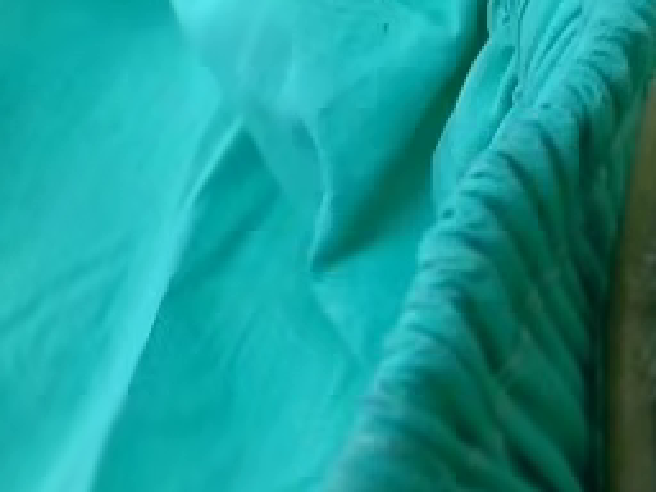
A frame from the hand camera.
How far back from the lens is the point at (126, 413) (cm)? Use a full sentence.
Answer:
The point at (126, 413) is at a depth of 14.8 cm.
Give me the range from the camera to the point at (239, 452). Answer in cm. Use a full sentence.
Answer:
The estimated depth of the point at (239, 452) from the camera is 13.6 cm.
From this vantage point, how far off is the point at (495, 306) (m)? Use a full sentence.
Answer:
The z-distance from the camera to the point at (495, 306) is 0.061 m.
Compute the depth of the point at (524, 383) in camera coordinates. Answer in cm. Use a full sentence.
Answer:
Along the camera's viewing axis, the point at (524, 383) is 6.1 cm out.
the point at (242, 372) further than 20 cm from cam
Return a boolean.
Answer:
false
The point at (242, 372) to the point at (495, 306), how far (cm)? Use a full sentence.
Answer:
The vector from the point at (242, 372) to the point at (495, 306) has a length of 8.4 cm.
